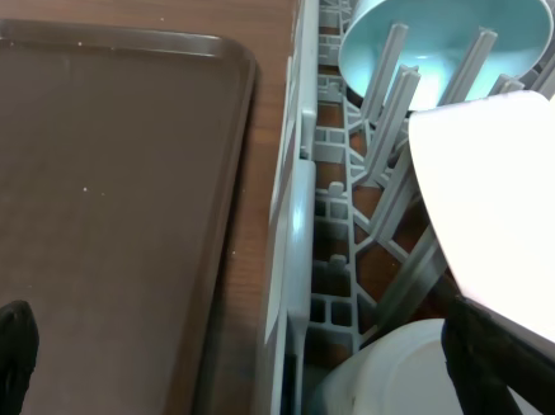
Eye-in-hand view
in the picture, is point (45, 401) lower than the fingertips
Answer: Yes.
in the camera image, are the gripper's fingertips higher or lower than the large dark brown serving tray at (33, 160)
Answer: The gripper's fingertips are lower in the camera image.
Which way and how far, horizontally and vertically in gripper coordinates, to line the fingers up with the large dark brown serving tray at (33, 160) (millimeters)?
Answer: Move the gripper 144 millimeters to the left and 36 millimeters down.
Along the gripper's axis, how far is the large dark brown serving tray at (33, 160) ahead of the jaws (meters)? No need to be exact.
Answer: Still 0.20 meters.
